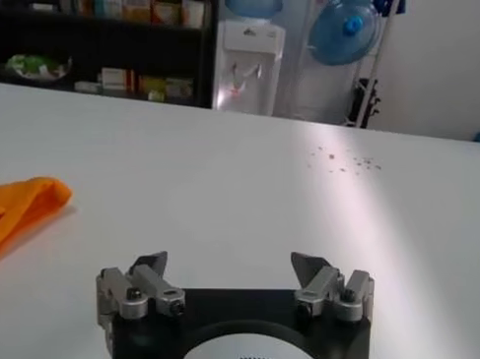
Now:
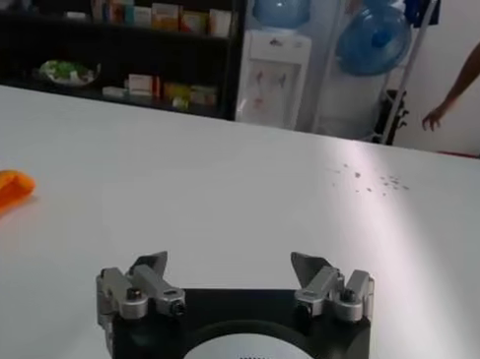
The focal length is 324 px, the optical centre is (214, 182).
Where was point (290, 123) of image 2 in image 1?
[266, 113]
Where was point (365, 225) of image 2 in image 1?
[340, 204]
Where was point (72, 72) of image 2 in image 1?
[41, 66]
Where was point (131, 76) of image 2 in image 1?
[104, 70]
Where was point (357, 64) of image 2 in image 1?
[329, 53]
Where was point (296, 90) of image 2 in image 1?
[271, 80]
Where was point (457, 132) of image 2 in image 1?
[426, 118]
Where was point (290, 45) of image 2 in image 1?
[263, 35]
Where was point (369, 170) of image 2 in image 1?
[341, 151]
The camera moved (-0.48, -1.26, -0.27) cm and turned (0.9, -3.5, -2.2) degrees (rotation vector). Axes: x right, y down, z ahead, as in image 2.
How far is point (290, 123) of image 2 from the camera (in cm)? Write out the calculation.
Match in image 1: (266, 113)
Lens distortion: small
Corrected for the turn = (266, 113) rotated by (-0.9, 3.5, 2.2) degrees = (289, 120)
Shift in y = 120 - 123 = -3 px, too small to triangulate
Depth ≈ 158.1 cm
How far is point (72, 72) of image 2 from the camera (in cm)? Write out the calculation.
Match in image 1: (41, 66)
Lens distortion: small
Corrected for the turn = (41, 66) rotated by (-0.9, 3.5, 2.2) degrees = (71, 69)
Shift in y = 69 - 72 = -3 px, too small to triangulate
Depth ≈ 178.8 cm
